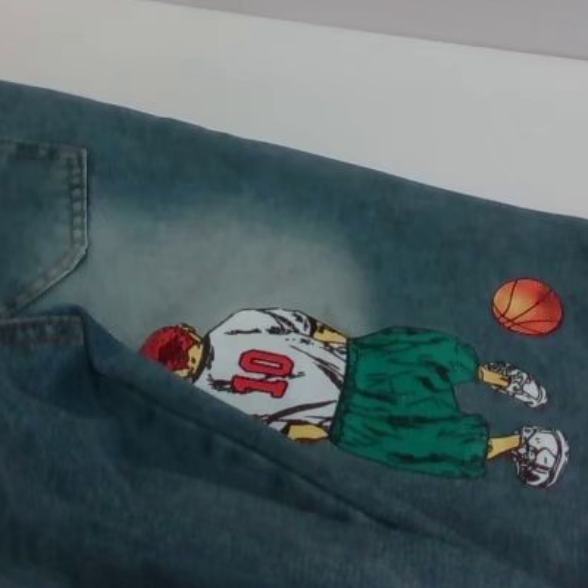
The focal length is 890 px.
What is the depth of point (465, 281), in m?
0.362
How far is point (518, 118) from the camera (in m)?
0.421
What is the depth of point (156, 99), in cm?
44.2
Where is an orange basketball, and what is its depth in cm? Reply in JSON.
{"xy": [526, 306], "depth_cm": 35.3}
